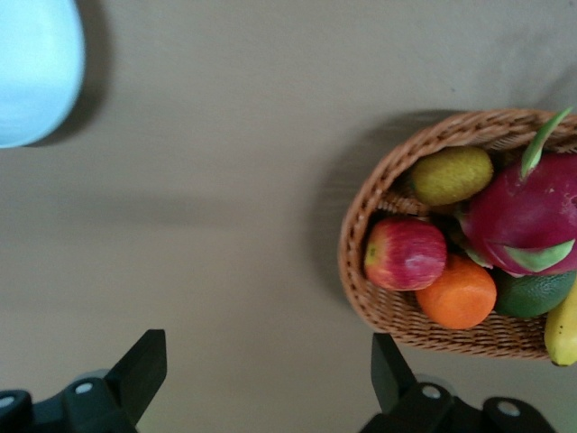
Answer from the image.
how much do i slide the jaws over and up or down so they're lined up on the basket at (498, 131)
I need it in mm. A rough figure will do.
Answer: 176 mm to the right and 123 mm up
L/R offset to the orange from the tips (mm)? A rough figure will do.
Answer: 166 mm to the right
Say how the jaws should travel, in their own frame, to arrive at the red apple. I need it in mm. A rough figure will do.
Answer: 108 mm to the right, 20 mm up and 136 mm forward
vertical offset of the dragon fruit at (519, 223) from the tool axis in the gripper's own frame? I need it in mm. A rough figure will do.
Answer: 50 mm up
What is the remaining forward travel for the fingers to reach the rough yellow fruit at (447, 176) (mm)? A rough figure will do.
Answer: Around 134 mm
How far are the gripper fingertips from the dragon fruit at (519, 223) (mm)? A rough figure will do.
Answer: Around 225 mm
